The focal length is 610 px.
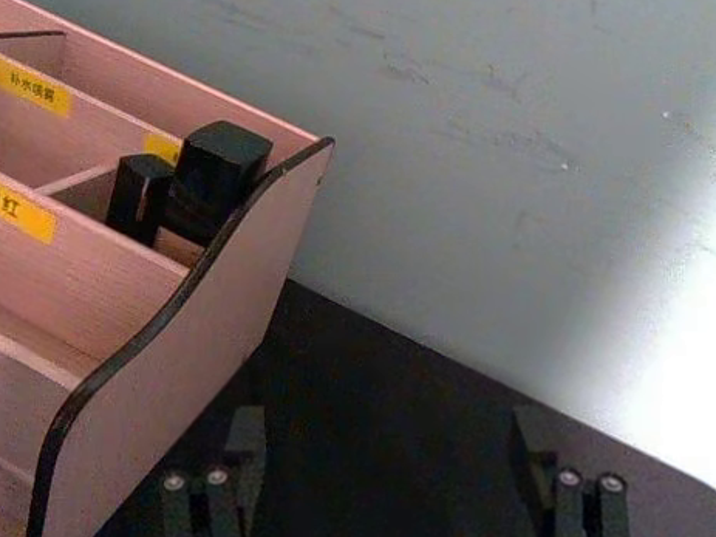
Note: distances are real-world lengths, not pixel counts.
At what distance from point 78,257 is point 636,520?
0.339 m

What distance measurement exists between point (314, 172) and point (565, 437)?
0.807 feet

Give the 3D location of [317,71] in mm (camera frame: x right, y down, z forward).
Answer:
(-26, -130, 395)

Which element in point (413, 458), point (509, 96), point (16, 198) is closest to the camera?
point (16, 198)

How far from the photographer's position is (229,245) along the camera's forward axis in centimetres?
23.4

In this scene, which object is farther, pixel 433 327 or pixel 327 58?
pixel 433 327

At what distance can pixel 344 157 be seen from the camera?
414mm

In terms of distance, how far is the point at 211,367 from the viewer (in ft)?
0.969

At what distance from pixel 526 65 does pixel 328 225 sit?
17.2 cm

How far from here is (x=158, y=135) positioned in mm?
276

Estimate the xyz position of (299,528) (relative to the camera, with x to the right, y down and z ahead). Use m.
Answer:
(-0.027, 0.117, 0.281)

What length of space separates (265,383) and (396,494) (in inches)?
3.70

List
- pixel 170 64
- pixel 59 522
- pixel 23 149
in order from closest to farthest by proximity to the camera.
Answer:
pixel 59 522 < pixel 23 149 < pixel 170 64

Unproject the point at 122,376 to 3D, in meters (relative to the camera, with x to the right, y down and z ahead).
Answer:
(-0.075, 0.034, 0.195)

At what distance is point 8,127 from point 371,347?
0.815ft

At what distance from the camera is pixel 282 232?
30.3 cm

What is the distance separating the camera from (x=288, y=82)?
15.89 inches

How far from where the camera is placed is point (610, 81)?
34.9 centimetres

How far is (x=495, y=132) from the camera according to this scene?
0.379 m

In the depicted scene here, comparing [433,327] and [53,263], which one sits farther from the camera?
[433,327]

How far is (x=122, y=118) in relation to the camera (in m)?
0.279

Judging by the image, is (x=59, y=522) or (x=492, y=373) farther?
(x=492, y=373)

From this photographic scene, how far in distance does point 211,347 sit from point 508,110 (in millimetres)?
228
